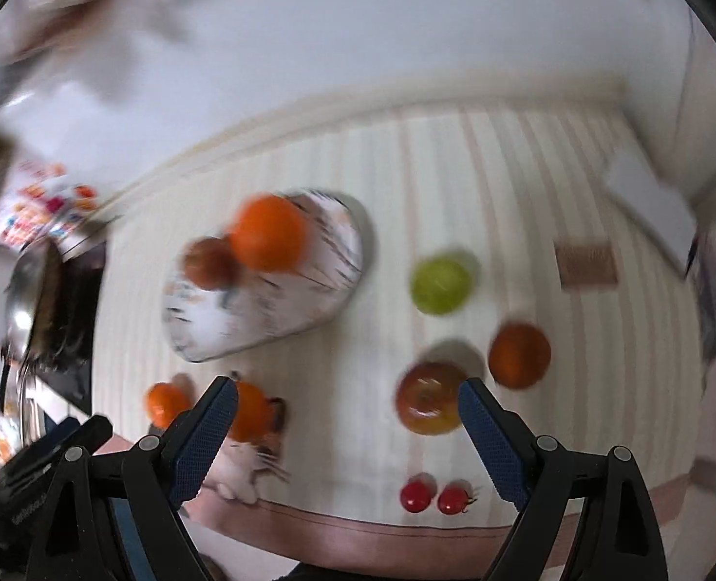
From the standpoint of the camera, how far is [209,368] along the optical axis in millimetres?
333

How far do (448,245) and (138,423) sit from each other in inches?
20.33

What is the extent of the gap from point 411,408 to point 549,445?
15.1 centimetres

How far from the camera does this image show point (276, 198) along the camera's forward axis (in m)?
0.278

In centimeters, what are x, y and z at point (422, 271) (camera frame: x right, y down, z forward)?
(5.1, -1.5, 23.7)

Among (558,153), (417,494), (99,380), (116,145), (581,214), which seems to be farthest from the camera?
(99,380)

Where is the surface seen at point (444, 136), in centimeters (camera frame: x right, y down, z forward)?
(10.5, -18.4, 31.7)

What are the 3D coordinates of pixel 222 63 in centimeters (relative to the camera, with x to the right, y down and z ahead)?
(-15.6, -27.2, 25.5)

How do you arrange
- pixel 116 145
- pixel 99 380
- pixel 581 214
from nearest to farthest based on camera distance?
1. pixel 581 214
2. pixel 116 145
3. pixel 99 380

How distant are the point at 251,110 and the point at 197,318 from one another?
29.1 cm

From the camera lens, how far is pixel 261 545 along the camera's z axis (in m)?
0.252

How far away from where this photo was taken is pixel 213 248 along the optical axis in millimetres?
302

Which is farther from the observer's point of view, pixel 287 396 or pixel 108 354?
pixel 108 354

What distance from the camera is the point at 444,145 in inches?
12.35

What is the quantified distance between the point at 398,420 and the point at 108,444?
55.8 cm

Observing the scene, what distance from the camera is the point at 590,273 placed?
0.232 m

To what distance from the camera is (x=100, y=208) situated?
0.494 metres

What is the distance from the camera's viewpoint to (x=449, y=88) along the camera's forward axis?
302 mm

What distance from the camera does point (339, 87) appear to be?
0.319 metres

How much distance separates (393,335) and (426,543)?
21.7 centimetres

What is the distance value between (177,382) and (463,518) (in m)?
0.384

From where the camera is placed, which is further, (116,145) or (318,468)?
(116,145)
